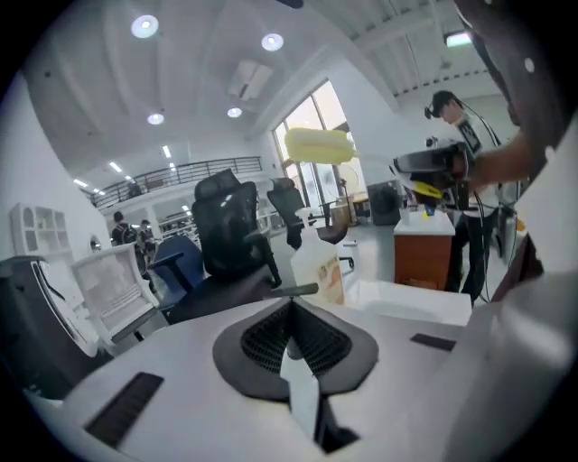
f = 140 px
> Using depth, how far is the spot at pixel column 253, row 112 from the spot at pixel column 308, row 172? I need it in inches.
147.6
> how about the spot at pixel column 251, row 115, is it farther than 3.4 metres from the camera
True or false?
True.
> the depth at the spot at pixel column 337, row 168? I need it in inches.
158.1
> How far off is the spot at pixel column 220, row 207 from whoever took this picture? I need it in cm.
86.8
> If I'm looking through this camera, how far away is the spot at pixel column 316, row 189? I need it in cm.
493.2
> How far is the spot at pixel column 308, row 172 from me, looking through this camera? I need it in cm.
497.9
